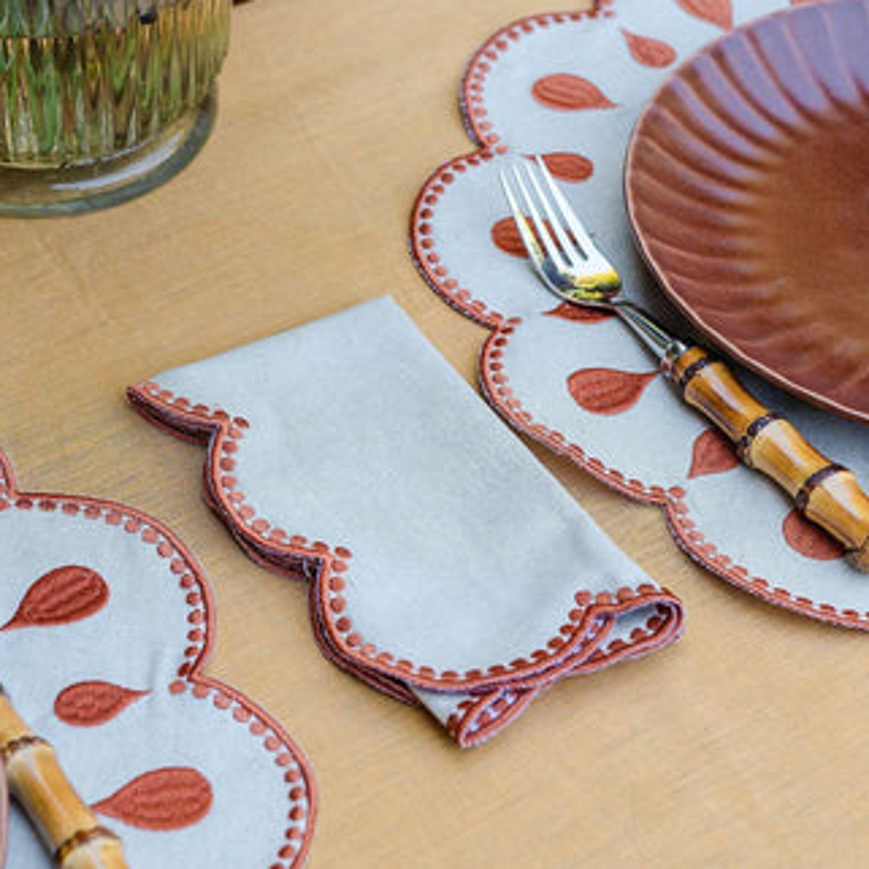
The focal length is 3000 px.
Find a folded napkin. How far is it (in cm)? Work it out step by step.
Location: (410, 521)
Edge pixels: (209, 358), (599, 667)
Size in the image = sqrt((599 - 209)**2 + (667 - 358)**2) = 498 px
Real size ~ 16.9 cm
Depth = focal length * real size / size in the image = 3000 * 16.9 / 498 = 101.8 cm
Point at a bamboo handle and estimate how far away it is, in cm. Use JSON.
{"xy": [82, 845], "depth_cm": 90.5}
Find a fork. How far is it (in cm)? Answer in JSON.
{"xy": [702, 380], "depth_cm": 106.3}
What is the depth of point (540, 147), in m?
1.180
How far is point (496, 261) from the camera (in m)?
1.128
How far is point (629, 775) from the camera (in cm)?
96.3
